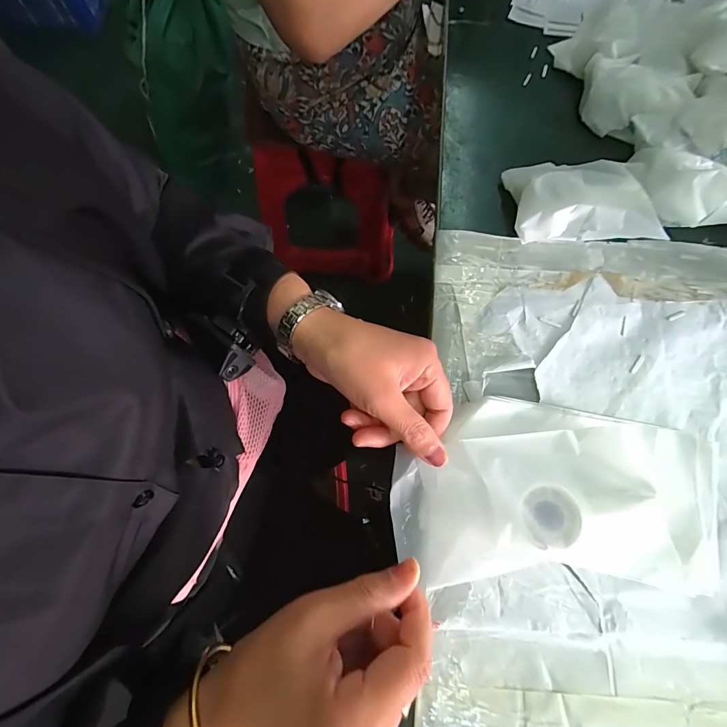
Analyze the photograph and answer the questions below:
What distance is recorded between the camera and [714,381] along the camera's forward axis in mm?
336

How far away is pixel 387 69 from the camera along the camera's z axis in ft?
2.071

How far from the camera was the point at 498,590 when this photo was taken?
28.7 cm

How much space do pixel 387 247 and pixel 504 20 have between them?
70.6 centimetres

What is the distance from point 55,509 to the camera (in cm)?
17.3

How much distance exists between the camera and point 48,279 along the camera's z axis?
6.51 inches

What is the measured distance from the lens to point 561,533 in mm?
267

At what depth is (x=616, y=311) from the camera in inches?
13.97

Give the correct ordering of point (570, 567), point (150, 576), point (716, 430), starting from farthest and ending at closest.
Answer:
point (716, 430), point (570, 567), point (150, 576)

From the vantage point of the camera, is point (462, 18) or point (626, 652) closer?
point (626, 652)

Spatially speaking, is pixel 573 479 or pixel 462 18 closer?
pixel 573 479

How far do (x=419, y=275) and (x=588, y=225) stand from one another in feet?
2.787

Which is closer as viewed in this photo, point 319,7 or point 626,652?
point 626,652

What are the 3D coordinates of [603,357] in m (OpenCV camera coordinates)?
(0.212, -0.006, 0.341)

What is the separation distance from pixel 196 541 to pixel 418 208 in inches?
37.94

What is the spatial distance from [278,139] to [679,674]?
0.893 metres

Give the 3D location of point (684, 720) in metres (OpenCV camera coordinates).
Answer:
(0.219, 0.243, 0.265)

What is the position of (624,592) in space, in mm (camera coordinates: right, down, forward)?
(192, 169, 286)

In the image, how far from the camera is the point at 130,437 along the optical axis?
0.659 feet

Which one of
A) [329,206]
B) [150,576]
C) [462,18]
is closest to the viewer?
[150,576]

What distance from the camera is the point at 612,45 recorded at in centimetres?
40.5

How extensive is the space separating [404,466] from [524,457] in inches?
3.54

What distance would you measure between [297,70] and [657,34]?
0.481m
